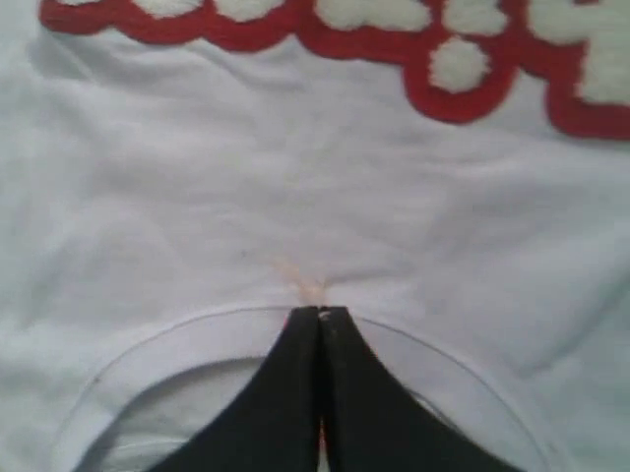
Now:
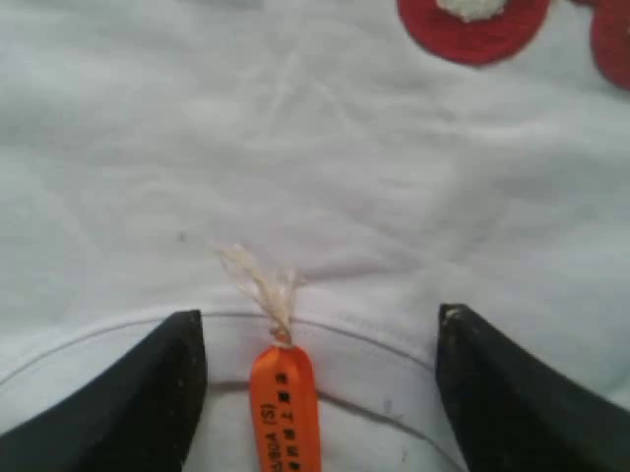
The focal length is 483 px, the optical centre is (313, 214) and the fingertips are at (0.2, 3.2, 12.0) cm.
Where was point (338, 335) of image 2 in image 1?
[358, 322]
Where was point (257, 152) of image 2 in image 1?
[299, 190]
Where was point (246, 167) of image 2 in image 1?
[291, 201]
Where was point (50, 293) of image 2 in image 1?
[148, 296]
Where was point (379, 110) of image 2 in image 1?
[389, 158]
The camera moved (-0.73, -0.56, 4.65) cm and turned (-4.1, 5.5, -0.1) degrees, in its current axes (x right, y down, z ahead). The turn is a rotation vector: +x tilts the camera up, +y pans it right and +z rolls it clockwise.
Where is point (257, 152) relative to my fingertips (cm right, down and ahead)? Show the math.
Same point in image 1: (299, 190)
Lens distortion: small
Corrected for the turn = (299, 190) rotated by (4.1, -5.5, 0.1) degrees = (252, 155)
Disparity in x = 252 - 257 = -5 px, too small to triangulate
Estimated depth ≈ 13.6 cm
Right of the camera = (x - centre x) * depth / focal length = (257 - 313) * 13.6 / 483 = -1.6 cm
Down from the camera = (y - centre y) * depth / focal length = (152 - 214) * 13.6 / 483 = -1.7 cm
Offset = (right, down, depth) - fingertips = (-1.6, -1.7, 13.6) - (0.2, 3.2, 12.0) = (-1.8, -4.9, 1.6) cm
If I closed now, would that point be between the fingertips? no
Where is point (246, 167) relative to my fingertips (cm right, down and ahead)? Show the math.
Same point in image 1: (291, 201)
Lens distortion: small
Corrected for the turn = (291, 201) rotated by (4.1, -5.5, 0.1) degrees = (244, 166)
Disparity in x = 244 - 246 = -2 px, too small to triangulate
Estimated depth ≈ 13.7 cm
Right of the camera = (x - centre x) * depth / focal length = (246 - 313) * 13.7 / 483 = -1.9 cm
Down from the camera = (y - centre y) * depth / focal length = (167 - 214) * 13.7 / 483 = -1.3 cm
Offset = (right, down, depth) - fingertips = (-1.9, -1.3, 13.7) - (0.2, 3.2, 12.0) = (-2.1, -4.5, 1.7) cm
If I closed now, would that point be between the fingertips? no
